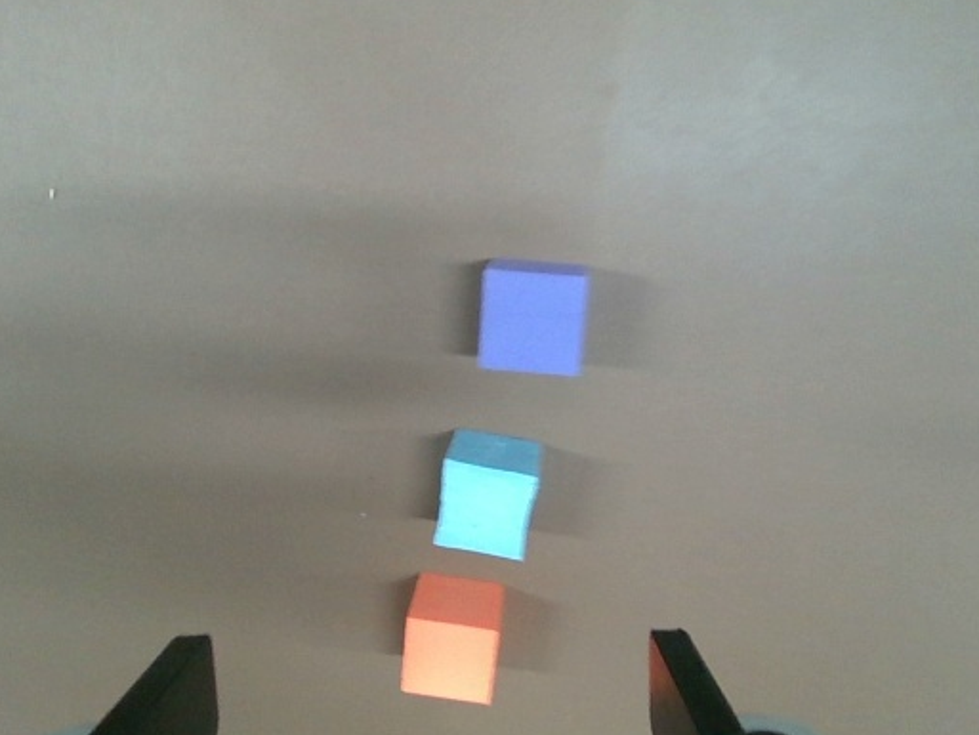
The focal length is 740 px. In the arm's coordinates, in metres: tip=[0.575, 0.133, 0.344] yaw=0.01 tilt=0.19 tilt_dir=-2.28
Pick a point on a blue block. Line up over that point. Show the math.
Blue block: at (535, 300)
Going straight down, the gripper lands at: (518, 354)
Error right in the picture ≈ 0.009 m
Error up in the picture ≈ 0.031 m
Picture right, in the arm's axes = (cos(yaw), sin(yaw)) = (cos(0.01), sin(0.01)) = (1.000, 0.010)
Picture up, in the arm's axes = (-sin(yaw), cos(yaw)) = (-0.010, 1.000)
Move = error right · picture right + error up · picture up = 0.009 · (1.000, 0.010) + 0.031 · (-0.010, 1.000) = (0.009, 0.031) m
Target = tip + move = (0.575, 0.133) + (0.009, 0.031) = (0.584, 0.164) m
Length of the move = √(0.009² + 0.031²) = 0.032 m
Lined up before the move (within 0.02 m)? 0.032 ≥ 0.02, so no
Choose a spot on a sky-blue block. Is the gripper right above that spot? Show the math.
Sky-blue block: at (491, 472)
Going straight down, the gripper lands at: (518, 354)
Error right in the picture ≈ -0.017 m
Error up in the picture ≈ -0.079 m
Picture right, in the arm's axes = (cos(yaw), sin(yaw)) = (cos(0.01), sin(0.01)) = (1.000, 0.010)
Picture up, in the arm's axes = (-sin(yaw), cos(yaw)) = (-0.010, 1.000)
Move = error right · picture right + error up · picture up = -0.017 · (1.000, 0.010) + (-0.079) · (-0.010, 1.000) = (-0.016, -0.079) m
Target = tip + move = (0.575, 0.133) + (-0.016, -0.079) = (0.559, 0.054) m
Length of the move = √((-0.016)² + (-0.079)²) = 0.081 m
Lined up (within 0.02 m)? 0.081 ≥ 0.02, so no
